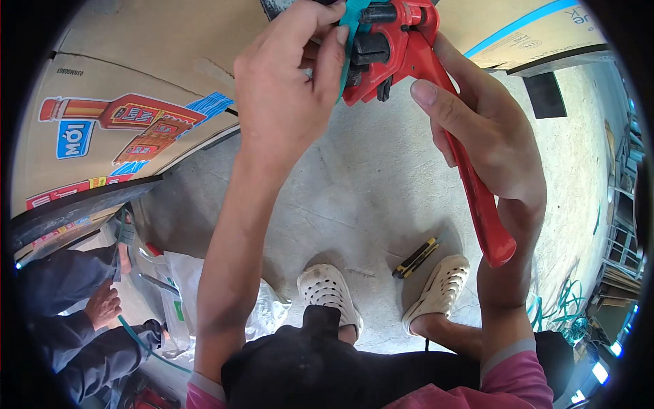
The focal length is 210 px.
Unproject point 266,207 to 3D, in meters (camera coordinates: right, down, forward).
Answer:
(-0.055, -0.001, 0.171)

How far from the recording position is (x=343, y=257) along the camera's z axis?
1.646ft

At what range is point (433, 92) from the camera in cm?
10.9

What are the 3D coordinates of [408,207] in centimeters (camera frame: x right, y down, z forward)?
(18.3, -0.4, 47.5)

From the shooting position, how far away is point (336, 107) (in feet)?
1.42

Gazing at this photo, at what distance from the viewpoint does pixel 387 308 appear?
0.54 meters

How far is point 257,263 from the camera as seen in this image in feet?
0.71

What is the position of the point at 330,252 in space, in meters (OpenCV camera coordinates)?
(-0.002, 0.106, 0.499)

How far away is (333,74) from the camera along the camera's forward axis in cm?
12.8

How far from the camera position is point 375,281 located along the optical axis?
1.689 ft

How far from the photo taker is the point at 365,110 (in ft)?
1.40

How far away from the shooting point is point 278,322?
0.49 meters

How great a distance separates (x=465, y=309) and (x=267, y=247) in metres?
0.68

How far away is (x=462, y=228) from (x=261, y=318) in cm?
59.3

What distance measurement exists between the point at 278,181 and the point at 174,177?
1.609ft
